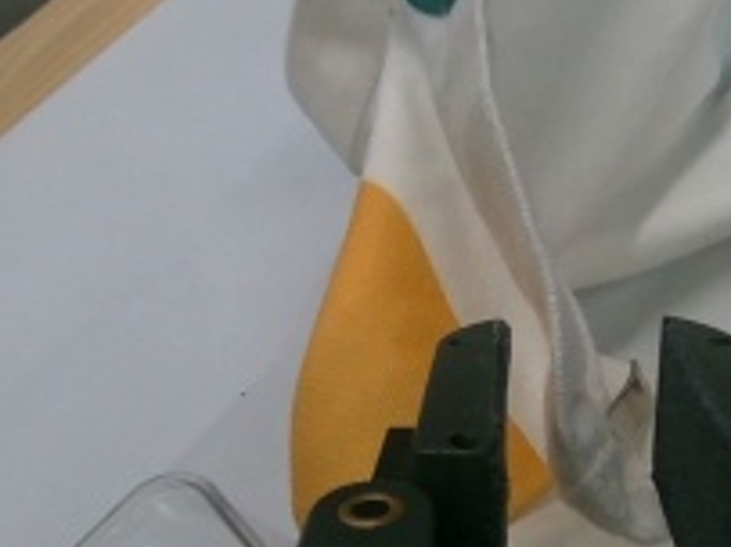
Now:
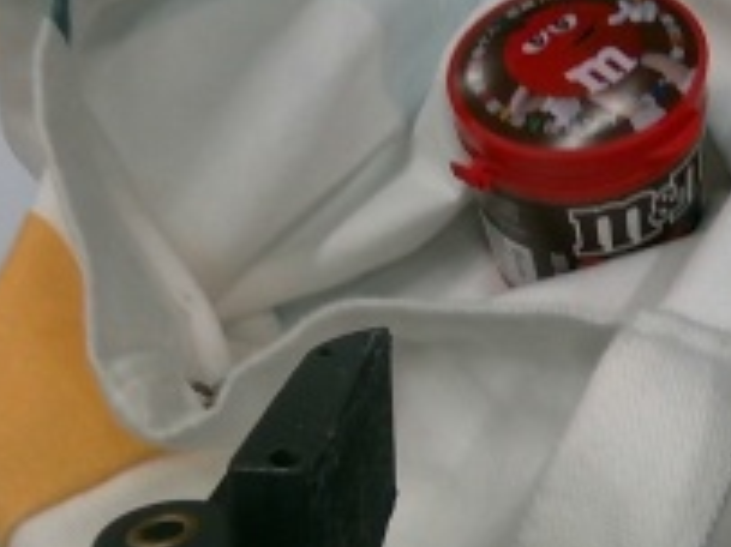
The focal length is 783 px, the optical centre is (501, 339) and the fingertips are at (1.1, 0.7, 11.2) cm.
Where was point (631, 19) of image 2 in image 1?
out of view
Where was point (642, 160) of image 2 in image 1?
out of view
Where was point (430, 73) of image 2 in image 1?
out of view
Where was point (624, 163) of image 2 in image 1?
out of view
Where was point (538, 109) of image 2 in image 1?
out of view
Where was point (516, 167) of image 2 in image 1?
out of view
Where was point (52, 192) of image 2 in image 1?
[405, 162]
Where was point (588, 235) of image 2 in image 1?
out of view
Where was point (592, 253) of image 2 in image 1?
out of view
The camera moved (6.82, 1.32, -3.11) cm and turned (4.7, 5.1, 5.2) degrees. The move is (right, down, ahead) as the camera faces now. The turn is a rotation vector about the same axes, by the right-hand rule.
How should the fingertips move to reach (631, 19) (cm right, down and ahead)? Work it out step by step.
Match in image 1: out of view, so can't triangulate
Depth by eye ≈ 19.0 cm
Right of the camera = (x - centre x) · depth / focal length = (631 - 501) · 19.0 / 783 = 3.2 cm
Down from the camera = (y - centre y) · depth / focal length = (19 - 339) · 19.0 / 783 = -7.8 cm
Offset = (right, down, depth) - fingertips = (3.2, -7.8, 19.0) - (1.1, 0.7, 11.2) = (2.1, -8.5, 7.8) cm
Between the fingers? no
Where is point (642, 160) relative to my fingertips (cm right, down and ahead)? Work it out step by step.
Match in image 1: out of view, so can't triangulate
Depth by eye ≈ 17.8 cm
Right of the camera = (x - centre x) · depth / focal length = (642 - 501) · 17.8 / 783 = 3.2 cm
Down from the camera = (y - centre y) · depth / focal length = (160 - 339) · 17.8 / 783 = -4.1 cm
Offset = (right, down, depth) - fingertips = (3.2, -4.1, 17.8) - (1.1, 0.7, 11.2) = (2.1, -4.8, 6.6) cm
Between the fingers? no
